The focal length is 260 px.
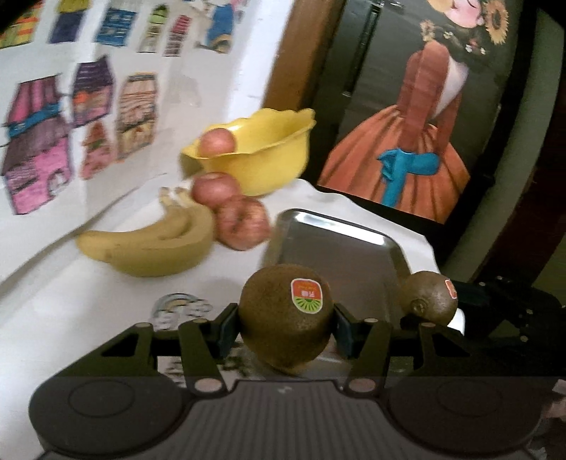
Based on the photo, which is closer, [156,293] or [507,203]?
[156,293]

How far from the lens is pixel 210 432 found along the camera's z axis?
0.04 meters

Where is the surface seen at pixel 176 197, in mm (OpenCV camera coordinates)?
(-156, -69, 353)

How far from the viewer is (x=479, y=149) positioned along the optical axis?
2.473 feet

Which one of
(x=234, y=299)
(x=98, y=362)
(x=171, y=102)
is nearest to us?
(x=98, y=362)

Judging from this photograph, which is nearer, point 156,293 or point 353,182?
point 156,293

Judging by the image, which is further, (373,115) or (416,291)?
(373,115)

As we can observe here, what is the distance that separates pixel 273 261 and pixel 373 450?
10.47 inches

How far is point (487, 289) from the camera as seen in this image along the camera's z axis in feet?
0.63

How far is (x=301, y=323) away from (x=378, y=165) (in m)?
0.79

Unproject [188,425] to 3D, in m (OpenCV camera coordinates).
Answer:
(-0.019, 0.036, 0.041)

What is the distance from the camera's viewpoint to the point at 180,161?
1.305 ft

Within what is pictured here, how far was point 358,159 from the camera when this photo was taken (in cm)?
77.6

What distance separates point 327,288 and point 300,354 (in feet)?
0.13

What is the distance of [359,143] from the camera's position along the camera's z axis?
742mm

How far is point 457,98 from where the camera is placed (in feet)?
2.11

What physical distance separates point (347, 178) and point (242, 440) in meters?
0.84

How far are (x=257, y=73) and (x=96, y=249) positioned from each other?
464 mm

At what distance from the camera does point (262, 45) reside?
428mm

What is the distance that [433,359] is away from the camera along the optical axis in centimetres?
6.2

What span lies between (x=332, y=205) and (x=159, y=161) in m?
0.32

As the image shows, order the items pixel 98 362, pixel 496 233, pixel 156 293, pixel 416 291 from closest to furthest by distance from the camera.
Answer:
pixel 98 362, pixel 416 291, pixel 156 293, pixel 496 233

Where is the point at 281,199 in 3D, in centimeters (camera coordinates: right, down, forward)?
(-0.7, -8.1, 45.7)
